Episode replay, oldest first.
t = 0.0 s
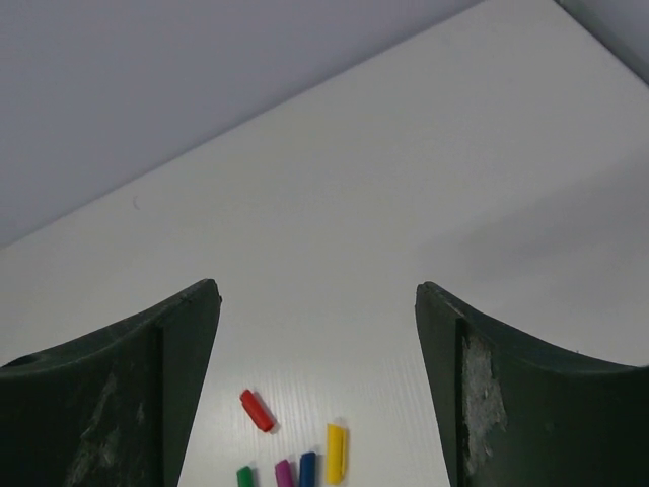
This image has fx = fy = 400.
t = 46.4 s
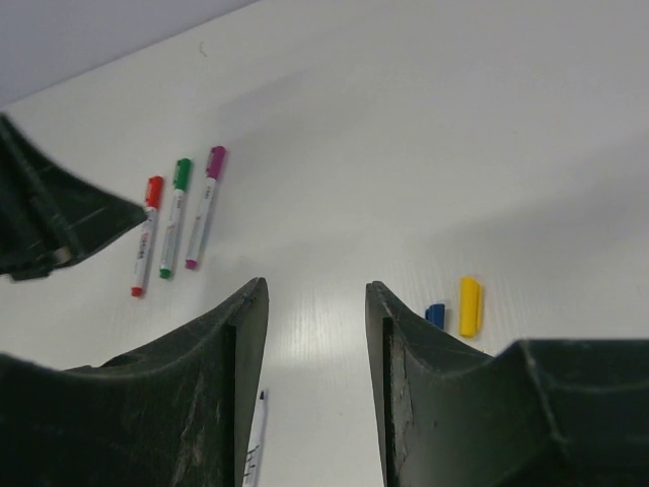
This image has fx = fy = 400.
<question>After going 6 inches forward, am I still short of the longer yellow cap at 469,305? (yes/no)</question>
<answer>no</answer>
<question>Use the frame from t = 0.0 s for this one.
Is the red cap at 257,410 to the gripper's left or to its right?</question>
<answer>I'm going with left.</answer>
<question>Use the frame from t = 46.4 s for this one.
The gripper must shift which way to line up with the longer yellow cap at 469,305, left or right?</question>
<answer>Pretty sure it's right.</answer>
